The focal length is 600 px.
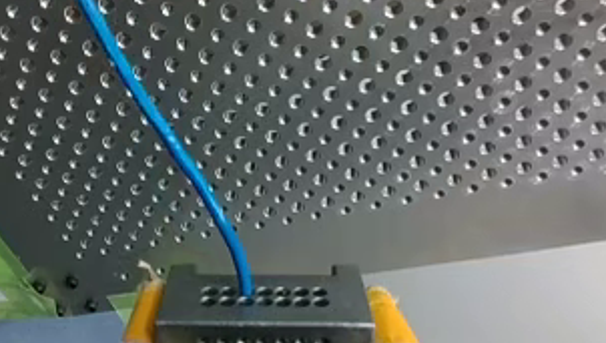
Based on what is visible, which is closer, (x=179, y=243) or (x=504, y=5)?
(x=504, y=5)

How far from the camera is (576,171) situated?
38.2 cm

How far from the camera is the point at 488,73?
0.336m

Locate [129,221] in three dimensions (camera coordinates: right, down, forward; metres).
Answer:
(-0.121, 0.035, 0.413)

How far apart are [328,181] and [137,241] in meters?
0.147

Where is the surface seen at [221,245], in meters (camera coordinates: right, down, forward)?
(-0.058, 0.053, 0.425)

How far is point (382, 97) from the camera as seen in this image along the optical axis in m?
0.348

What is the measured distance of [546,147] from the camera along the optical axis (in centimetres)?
36.8

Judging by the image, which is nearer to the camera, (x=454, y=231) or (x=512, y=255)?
(x=454, y=231)

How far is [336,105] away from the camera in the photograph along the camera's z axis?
0.350 m

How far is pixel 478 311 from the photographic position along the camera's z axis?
49.9cm

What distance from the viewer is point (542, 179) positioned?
38.4 cm

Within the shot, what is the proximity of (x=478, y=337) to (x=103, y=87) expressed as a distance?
0.372m

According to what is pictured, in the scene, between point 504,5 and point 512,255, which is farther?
point 512,255

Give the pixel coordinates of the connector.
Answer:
(261, 305)

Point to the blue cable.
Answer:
(161, 123)

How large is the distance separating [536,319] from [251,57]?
33.3cm

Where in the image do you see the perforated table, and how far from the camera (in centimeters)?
(432, 109), 35.1 centimeters

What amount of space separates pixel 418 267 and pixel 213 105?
212 mm

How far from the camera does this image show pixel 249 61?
0.332 m
